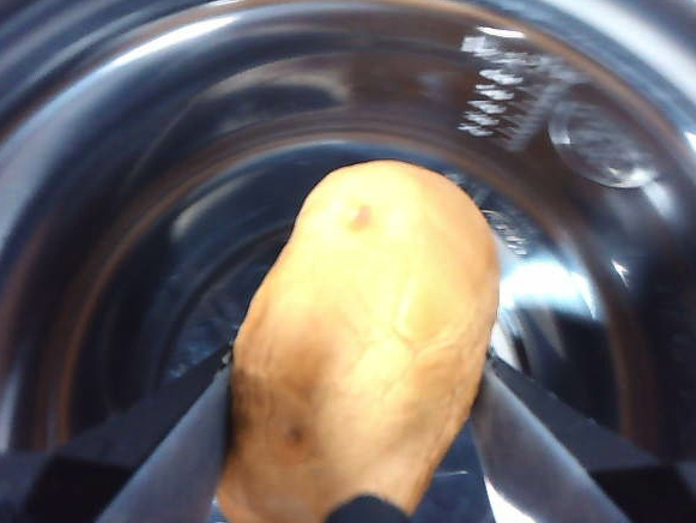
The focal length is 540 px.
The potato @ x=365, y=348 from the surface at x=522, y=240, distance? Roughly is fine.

About 104 mm.

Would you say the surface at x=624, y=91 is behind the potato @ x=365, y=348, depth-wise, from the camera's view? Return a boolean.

true

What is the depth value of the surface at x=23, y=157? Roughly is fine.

144 mm.

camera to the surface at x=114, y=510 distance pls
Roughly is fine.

78 mm.

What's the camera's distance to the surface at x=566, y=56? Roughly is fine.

The depth is 134 mm.

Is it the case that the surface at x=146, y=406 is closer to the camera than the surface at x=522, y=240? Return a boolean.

true

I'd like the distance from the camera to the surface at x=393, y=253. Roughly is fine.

It's roughly 98 mm from the lens.

